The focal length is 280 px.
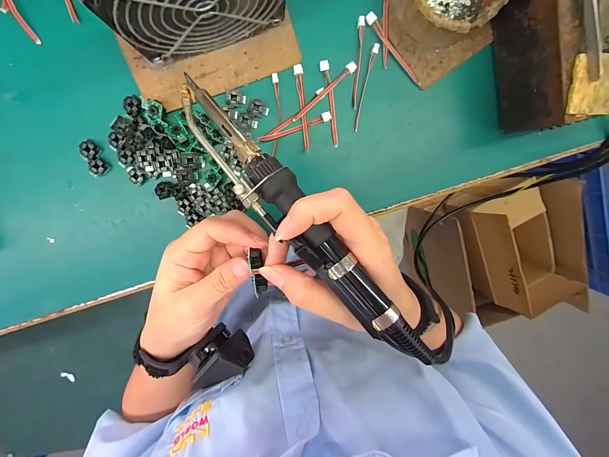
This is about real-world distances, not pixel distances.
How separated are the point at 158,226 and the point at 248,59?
18.0 cm

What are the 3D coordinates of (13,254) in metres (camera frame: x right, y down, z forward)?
(-0.285, 0.026, 0.279)

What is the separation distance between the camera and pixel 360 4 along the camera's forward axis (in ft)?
0.838

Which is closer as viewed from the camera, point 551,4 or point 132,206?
point 551,4

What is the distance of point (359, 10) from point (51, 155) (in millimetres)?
311

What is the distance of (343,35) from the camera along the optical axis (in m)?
0.258

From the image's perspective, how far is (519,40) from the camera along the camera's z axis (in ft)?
0.780

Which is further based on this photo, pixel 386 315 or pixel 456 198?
pixel 456 198

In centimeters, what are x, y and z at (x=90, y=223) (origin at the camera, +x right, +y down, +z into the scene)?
(-21.0, -0.5, 28.0)

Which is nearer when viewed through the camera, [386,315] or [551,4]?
[386,315]

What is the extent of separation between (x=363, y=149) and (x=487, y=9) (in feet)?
0.468

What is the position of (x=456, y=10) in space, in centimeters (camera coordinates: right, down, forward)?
(13.7, -19.7, 25.7)

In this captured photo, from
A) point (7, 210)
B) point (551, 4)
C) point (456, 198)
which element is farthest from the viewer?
point (456, 198)

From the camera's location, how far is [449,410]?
0.705 ft

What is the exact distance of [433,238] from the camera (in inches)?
30.58

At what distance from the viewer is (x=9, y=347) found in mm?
589

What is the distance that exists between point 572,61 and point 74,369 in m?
0.921

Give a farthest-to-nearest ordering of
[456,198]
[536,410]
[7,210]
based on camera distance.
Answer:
[456,198] → [7,210] → [536,410]

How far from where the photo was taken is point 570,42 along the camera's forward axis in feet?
0.681

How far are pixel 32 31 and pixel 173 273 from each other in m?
0.246

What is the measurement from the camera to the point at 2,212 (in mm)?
270

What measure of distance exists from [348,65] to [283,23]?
0.067 metres

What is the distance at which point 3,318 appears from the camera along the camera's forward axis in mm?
290
